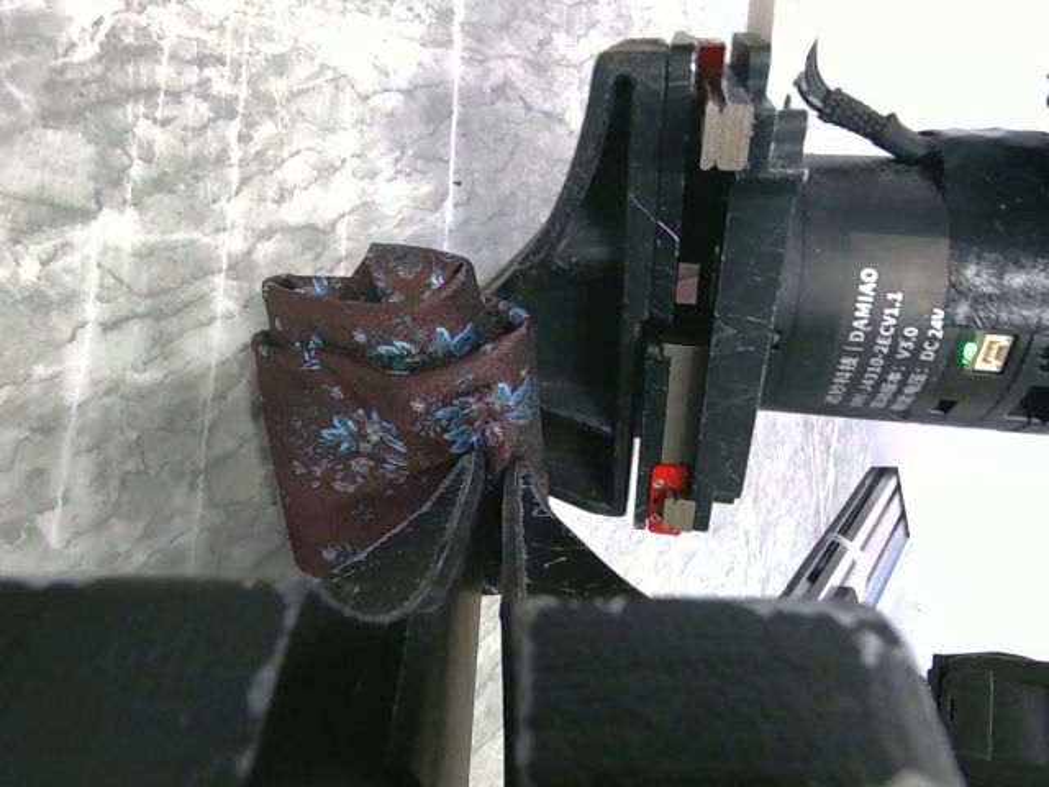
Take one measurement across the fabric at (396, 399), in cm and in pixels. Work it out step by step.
Real size ≈ 6.1 cm
Endpoints: (266, 428), (534, 370)
Apparent size = sqrt((534 - 266)^2 + (428 - 370)^2) = 274 px
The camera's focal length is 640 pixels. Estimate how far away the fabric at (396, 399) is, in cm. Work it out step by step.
Distance from the camera = focal length * real size / apparent size = 640 * 6.1 / 274 = 14.2 cm
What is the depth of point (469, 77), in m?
0.239
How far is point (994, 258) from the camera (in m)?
0.113
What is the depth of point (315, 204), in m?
0.188
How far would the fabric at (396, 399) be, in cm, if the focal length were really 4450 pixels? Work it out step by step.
Distance from the camera = focal length * real size / apparent size = 4450 * 6.1 / 274 = 99.1 cm
